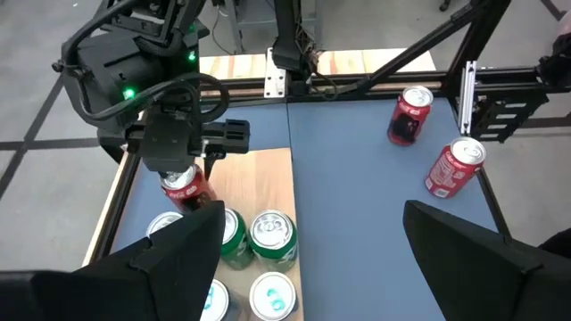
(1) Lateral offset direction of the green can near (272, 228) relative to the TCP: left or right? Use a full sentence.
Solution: Compared with the jaws, the green can near (272, 228) is off to the left.
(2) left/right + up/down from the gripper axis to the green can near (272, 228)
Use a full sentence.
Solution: The in-plane displacement from the gripper axis to the green can near (272, 228) amounts to 3.1cm to the left and 15.2cm down.
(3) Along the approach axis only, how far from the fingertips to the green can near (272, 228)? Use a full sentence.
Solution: Depth-wise, along the approach, the green can near (272, 228) lies in front of the fingers by 22.7cm.
